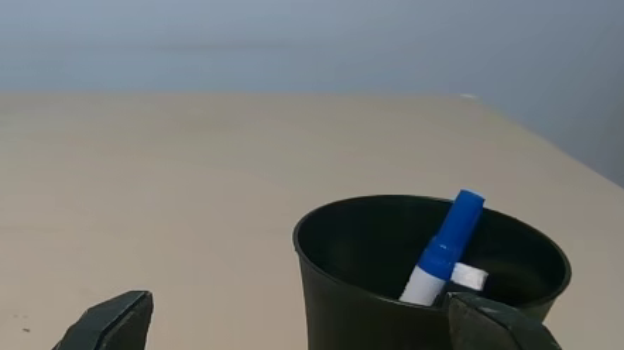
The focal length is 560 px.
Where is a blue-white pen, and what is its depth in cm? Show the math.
Pixel: (432, 273)
Opposite edges: (430, 242), (459, 259)
Apparent span = sqrt((459 - 430)**2 + (259 - 242)**2) = 34 px
Physical span ~ 1.2 cm
Depth = focal length * physical span / apparent span = 560 * 1.2 / 34 = 19.8 cm
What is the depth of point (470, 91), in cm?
133.6
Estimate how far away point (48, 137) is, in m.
0.725
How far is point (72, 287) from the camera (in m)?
0.376
